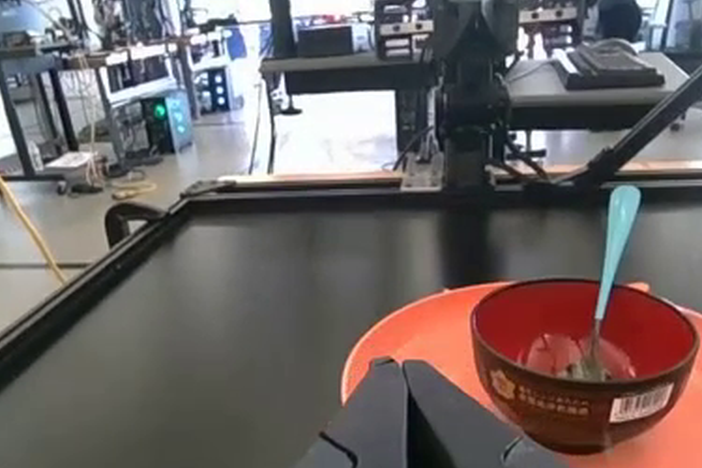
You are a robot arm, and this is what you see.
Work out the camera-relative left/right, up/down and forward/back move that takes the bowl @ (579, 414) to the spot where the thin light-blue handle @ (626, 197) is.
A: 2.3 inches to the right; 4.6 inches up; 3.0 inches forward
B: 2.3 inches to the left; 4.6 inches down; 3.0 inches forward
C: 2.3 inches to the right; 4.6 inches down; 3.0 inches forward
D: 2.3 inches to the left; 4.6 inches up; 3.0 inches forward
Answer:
A
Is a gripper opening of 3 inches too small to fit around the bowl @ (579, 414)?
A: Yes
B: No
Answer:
A
